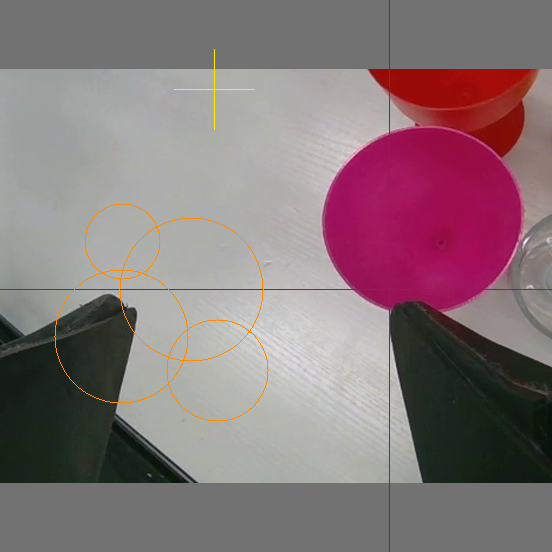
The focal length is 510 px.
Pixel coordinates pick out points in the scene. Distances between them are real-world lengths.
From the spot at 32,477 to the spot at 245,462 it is 36.5 centimetres.
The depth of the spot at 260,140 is 43.3 centimetres.
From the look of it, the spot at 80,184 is 51.0 centimetres from the camera.
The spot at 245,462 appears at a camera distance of 43.3 centimetres.
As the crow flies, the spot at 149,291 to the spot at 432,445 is 38.9 centimetres.
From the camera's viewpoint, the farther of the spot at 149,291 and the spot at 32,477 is the spot at 149,291.
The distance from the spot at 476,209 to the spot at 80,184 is 39.2 centimetres.
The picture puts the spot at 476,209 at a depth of 27.1 centimetres.
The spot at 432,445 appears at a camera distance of 11.8 centimetres.
